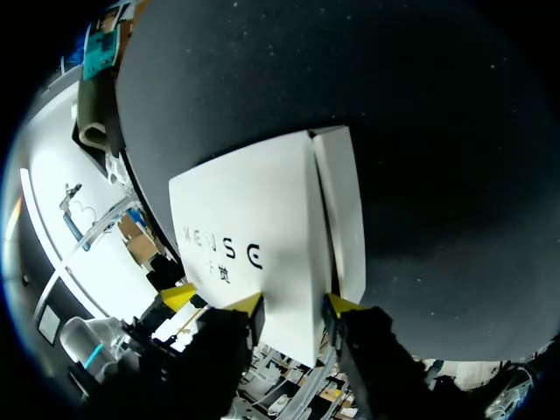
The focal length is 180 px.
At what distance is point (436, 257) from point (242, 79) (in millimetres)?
186

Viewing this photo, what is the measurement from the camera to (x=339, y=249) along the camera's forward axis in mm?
97

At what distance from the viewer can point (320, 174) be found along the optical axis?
8.1 centimetres

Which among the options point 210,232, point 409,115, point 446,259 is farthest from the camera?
point 210,232

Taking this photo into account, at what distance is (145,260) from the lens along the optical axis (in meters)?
1.28

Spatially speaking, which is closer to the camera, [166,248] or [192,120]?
[192,120]

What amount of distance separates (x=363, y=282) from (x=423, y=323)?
0.322ft

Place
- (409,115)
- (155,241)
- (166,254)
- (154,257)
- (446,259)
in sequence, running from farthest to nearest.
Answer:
(154,257), (166,254), (155,241), (446,259), (409,115)

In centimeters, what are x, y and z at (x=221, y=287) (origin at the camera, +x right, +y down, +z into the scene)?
(-6.2, 5.7, 14.8)

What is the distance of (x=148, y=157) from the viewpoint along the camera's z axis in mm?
309

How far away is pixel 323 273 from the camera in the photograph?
0.310ft

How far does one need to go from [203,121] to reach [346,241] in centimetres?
16.9

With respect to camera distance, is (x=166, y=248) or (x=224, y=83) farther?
(x=166, y=248)

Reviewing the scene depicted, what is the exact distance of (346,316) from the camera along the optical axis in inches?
2.87

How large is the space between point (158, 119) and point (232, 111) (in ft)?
0.62

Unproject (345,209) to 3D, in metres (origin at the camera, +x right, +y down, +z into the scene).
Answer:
(0.028, -0.007, 0.094)

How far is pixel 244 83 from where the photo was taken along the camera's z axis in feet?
0.33

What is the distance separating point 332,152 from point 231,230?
78 mm

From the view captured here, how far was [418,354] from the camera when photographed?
0.17m

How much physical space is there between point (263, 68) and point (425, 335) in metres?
0.30

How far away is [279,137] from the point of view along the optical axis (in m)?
0.08

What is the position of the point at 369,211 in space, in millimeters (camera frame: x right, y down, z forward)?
(50, -8, 111)

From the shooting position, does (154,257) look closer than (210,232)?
No
